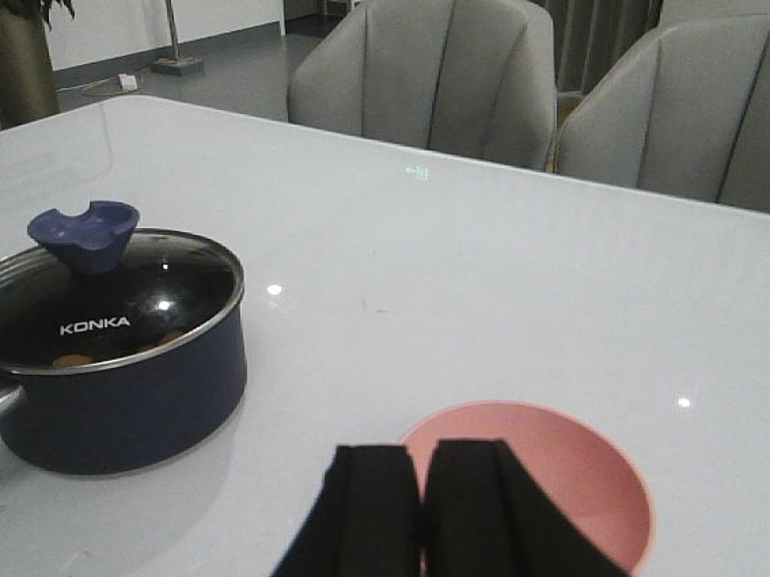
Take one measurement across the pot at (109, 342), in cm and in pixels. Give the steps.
Actual size ~ 16.4 cm
Edge pixels: (110, 202), (110, 471)
Size in the image = 471 - 202 = 269 px
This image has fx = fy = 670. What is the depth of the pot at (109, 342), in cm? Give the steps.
Depth = focal length * actual size / size in the image = 670 * 16.4 / 269 = 40.8 cm
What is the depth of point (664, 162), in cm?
105.2
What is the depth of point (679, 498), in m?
0.412
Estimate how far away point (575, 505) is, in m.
0.372
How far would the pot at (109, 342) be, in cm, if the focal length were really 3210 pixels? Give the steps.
Depth = focal length * actual size / size in the image = 3210 * 16.4 / 269 = 195.7 cm
